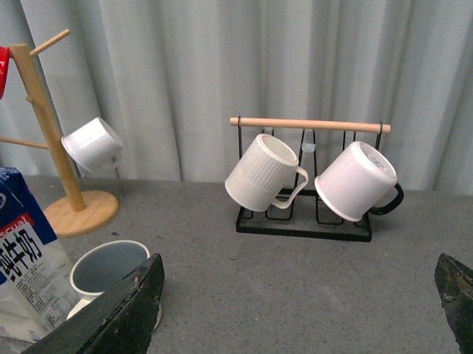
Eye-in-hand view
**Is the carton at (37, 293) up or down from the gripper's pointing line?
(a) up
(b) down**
b

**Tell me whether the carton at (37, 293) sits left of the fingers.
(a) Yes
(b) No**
a

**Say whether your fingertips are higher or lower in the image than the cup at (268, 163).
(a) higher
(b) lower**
b

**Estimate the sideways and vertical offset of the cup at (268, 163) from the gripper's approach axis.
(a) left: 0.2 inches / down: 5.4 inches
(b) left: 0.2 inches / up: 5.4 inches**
a

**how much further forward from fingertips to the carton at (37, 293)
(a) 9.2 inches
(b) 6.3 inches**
b

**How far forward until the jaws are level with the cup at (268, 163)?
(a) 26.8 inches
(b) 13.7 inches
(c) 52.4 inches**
b

